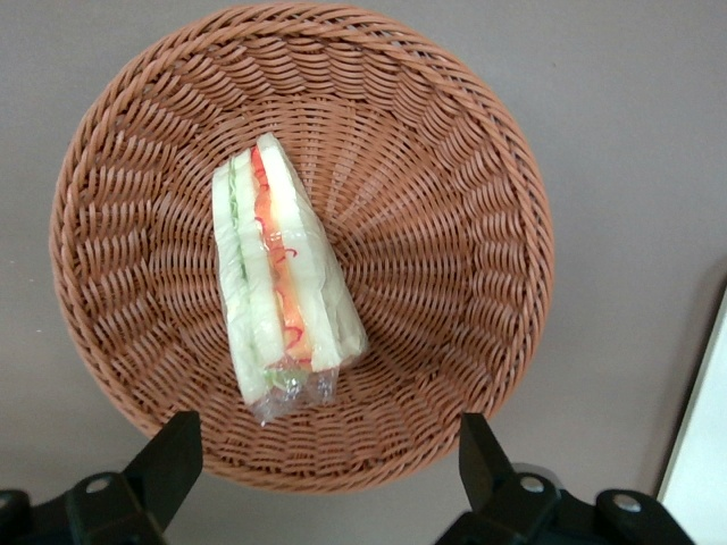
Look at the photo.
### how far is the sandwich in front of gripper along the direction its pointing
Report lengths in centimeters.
Around 5.4 cm forward.

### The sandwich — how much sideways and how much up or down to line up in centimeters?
Translate 2.6 cm to the left and 4.6 cm up.

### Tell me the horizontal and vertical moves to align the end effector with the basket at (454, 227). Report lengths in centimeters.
Needs 7.1 cm to the right and 6.4 cm up to point at the basket.

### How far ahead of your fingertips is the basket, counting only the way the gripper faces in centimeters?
Around 13.9 cm to go.

